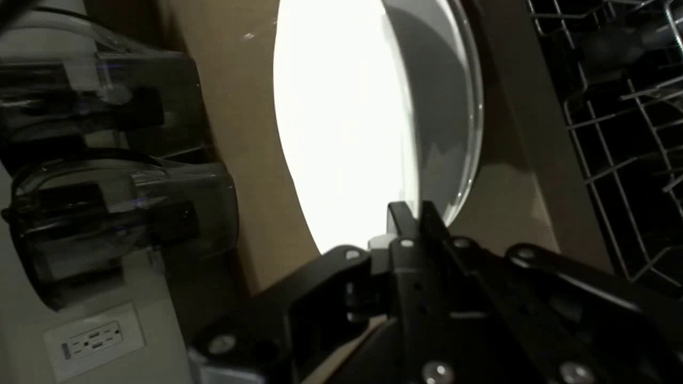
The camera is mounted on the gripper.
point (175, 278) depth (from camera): 67.7 centimetres.
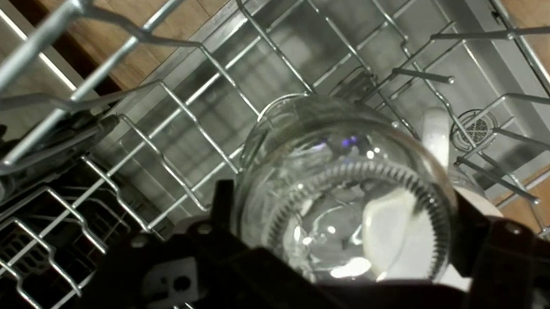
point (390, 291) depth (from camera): 9.3 centimetres.
